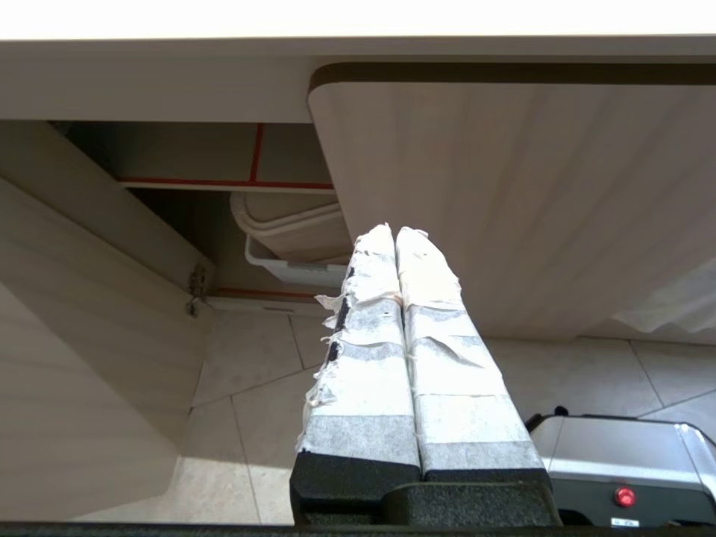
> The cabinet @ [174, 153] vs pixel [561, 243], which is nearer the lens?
pixel [561, 243]
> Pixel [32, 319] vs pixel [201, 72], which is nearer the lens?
pixel [201, 72]
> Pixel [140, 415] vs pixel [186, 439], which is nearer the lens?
pixel [140, 415]
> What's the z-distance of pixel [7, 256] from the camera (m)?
0.568 metres
